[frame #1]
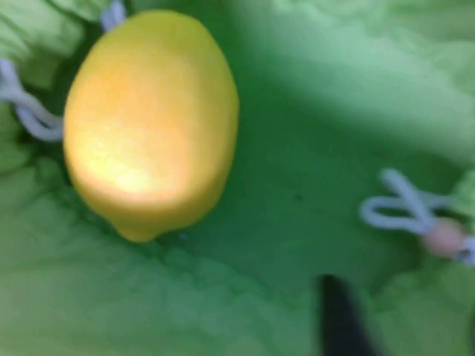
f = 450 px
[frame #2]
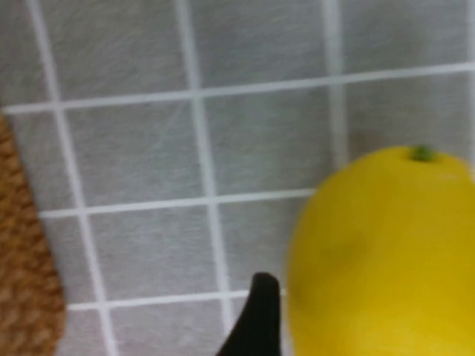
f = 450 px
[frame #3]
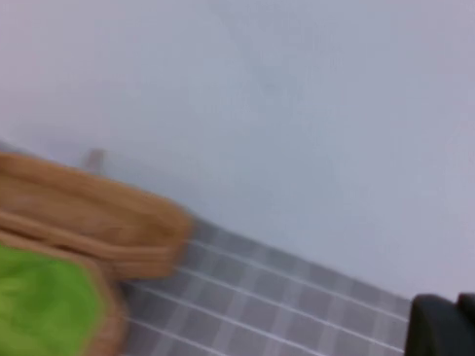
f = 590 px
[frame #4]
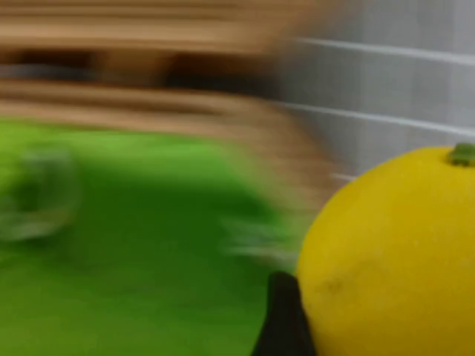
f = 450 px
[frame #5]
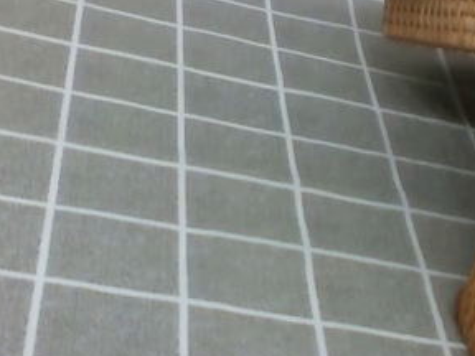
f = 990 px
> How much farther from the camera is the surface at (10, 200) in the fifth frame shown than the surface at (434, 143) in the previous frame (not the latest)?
183 mm
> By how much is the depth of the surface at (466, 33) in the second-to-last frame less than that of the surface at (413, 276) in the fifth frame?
238 mm
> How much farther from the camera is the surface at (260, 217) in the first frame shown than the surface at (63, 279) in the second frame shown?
66 mm
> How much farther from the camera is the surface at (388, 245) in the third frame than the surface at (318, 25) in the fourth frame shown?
356 mm
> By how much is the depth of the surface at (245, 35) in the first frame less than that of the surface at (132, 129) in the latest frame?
315 mm
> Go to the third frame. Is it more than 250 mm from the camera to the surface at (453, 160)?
yes
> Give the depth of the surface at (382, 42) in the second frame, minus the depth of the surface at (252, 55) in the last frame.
-496 mm
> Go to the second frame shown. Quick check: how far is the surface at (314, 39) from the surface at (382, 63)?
23 mm
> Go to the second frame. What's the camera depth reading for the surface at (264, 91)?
146 mm
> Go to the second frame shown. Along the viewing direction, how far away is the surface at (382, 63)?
142 mm
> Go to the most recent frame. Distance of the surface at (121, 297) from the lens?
420 mm
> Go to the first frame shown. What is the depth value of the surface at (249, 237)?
237 mm
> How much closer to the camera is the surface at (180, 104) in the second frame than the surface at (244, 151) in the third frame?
467 mm
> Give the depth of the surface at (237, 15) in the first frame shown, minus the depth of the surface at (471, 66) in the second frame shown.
67 mm
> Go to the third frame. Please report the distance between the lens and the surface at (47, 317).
449 mm
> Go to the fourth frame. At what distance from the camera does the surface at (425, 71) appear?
264 mm
